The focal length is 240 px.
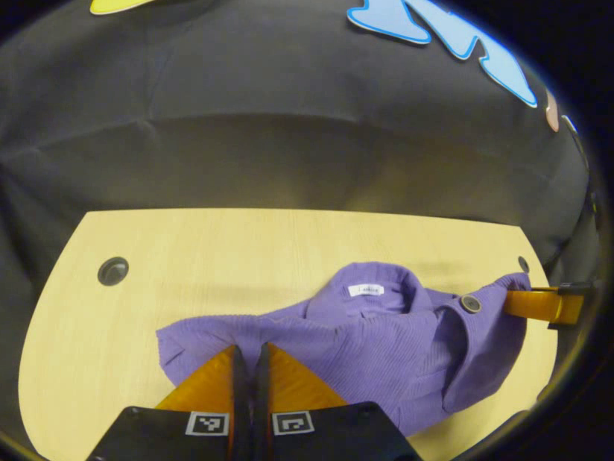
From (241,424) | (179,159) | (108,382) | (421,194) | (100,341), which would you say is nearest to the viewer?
(241,424)

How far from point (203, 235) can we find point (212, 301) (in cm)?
13.6

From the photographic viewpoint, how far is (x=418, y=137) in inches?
13.31

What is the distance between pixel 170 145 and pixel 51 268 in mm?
840

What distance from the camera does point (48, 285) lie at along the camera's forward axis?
215 mm

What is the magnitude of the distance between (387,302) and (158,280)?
1.047 feet

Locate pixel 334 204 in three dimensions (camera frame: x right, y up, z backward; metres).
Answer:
(0.052, 0.053, -0.435)

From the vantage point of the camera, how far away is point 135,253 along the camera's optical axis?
0.308m

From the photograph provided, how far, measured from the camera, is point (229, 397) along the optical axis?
76 mm

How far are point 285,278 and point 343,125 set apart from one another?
0.876 ft

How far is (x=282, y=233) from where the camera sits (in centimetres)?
38.6

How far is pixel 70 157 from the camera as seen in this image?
11.15 inches

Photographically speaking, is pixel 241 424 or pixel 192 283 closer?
pixel 241 424

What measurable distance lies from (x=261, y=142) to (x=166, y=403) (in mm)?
362

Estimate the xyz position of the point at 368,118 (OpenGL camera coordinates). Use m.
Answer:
(0.102, 0.188, -0.317)

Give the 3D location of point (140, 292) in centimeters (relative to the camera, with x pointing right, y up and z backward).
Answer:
(-22.9, -9.7, -26.3)

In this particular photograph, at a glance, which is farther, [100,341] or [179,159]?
[179,159]

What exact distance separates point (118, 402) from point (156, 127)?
0.454 metres

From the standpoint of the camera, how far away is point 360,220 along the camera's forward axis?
438 millimetres

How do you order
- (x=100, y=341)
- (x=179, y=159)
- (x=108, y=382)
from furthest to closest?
(x=179, y=159) > (x=100, y=341) > (x=108, y=382)

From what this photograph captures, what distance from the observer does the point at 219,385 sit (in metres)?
0.085

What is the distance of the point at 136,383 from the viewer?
0.554 feet

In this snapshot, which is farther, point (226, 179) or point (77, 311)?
point (226, 179)
